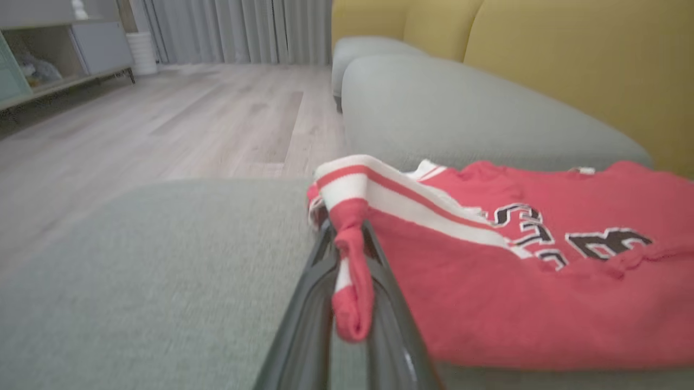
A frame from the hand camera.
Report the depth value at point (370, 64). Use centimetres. about 104.0 centimetres
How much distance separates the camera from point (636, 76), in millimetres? about 548 millimetres
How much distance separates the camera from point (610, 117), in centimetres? about 60.7 centimetres
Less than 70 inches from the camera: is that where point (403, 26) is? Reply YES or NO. NO
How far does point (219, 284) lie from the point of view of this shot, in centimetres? about 17.1 centimetres
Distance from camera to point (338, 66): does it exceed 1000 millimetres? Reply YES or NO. YES
